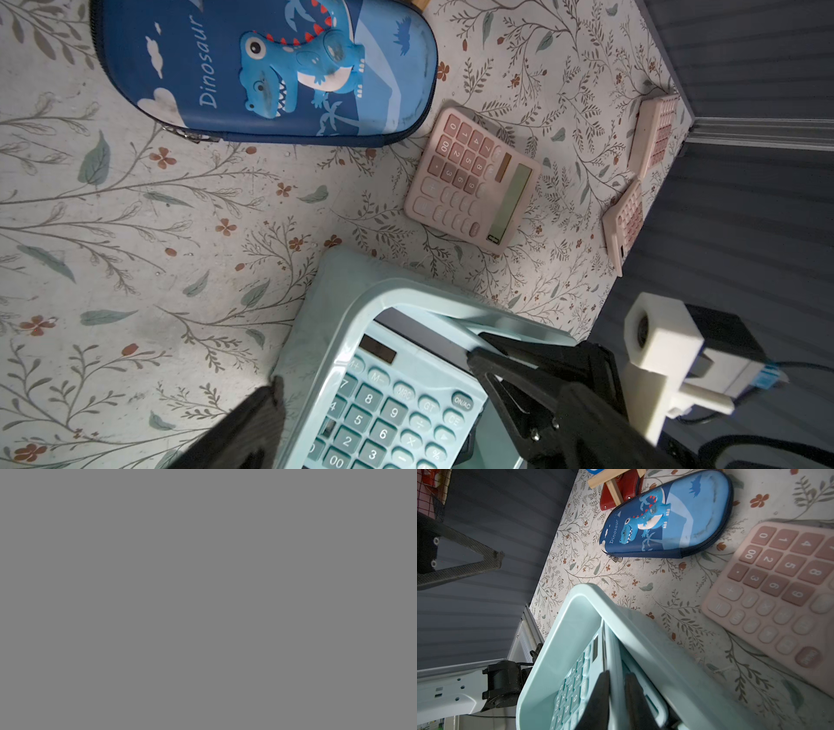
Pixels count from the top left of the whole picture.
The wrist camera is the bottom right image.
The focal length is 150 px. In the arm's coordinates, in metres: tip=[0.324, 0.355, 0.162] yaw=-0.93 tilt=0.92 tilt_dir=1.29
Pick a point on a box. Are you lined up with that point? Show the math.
Box: pixel (574, 604)
Going straight down, the gripper lands at: (685, 653)
Error right in the image ≈ -0.067 m
Error up in the image ≈ 0.055 m
Image right, in the arm's axes = (cos(yaw), sin(yaw)) = (cos(-0.93), sin(-0.93)) = (0.598, -0.802)
Image up, in the arm's axes = (-sin(yaw), cos(yaw)) = (0.802, 0.598)
Move = error right * image right + error up * image up = -0.067 * (0.598, -0.802) + 0.055 * (0.802, 0.598) = (0.004, 0.087) m
Target = tip + move = (0.324, 0.355) + (0.004, 0.087) = (0.328, 0.442) m
Distance to move = sqrt(0.004^2 + 0.087^2) = 0.087 m
Lined up (within 0.02 m)? 0.087 >= 0.02, so no
